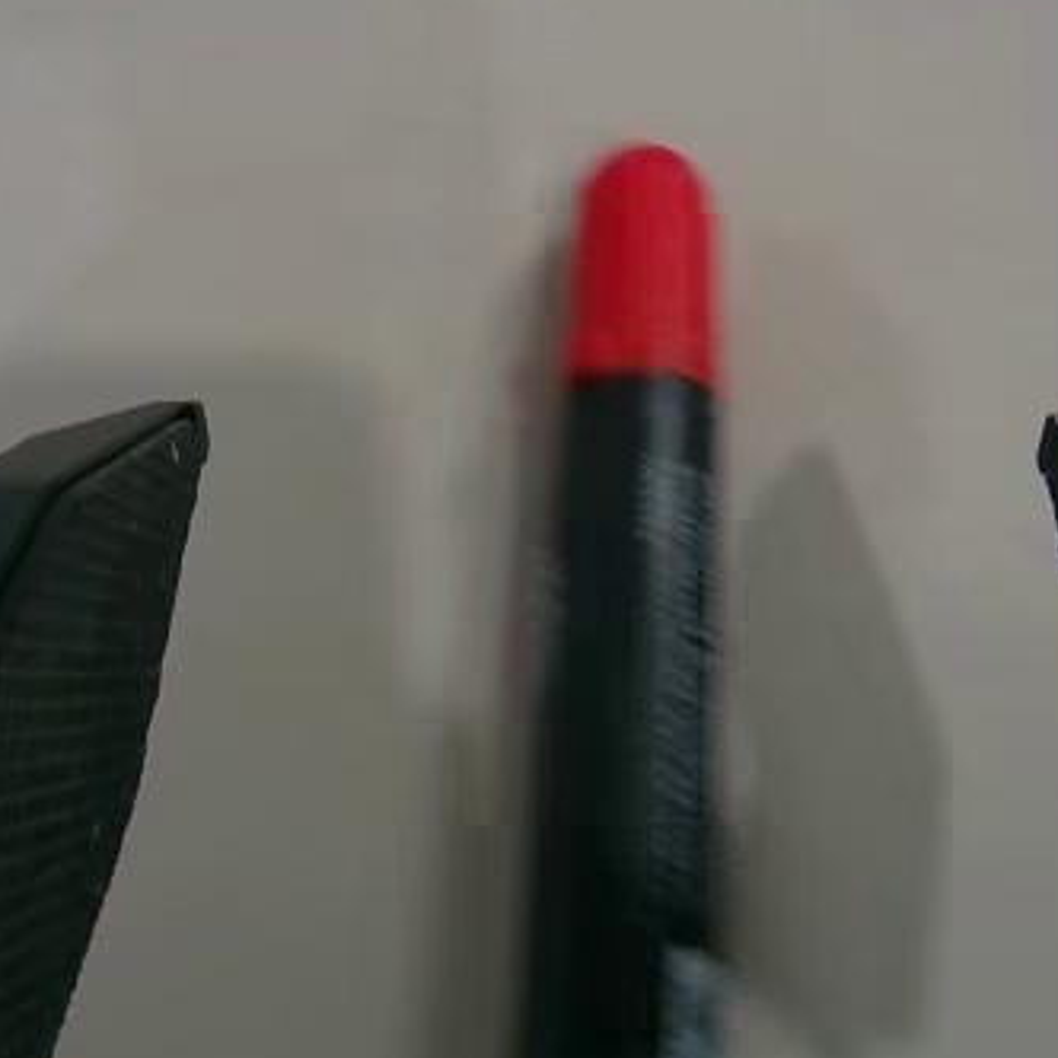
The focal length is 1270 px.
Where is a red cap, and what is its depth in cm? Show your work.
Pixel: (648, 215)
Opposite edges: (575, 267), (712, 267)
Apparent size = 712 - 575 = 137 px
True size ≈ 1.6 cm
Distance from the camera = focal length · true size / apparent size = 1270 · 1.6 / 137 = 14.8 cm
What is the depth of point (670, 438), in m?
0.137
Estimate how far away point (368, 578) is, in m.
0.144
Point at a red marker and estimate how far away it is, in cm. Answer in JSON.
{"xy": [626, 973], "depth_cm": 11.2}
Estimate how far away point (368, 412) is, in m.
0.156
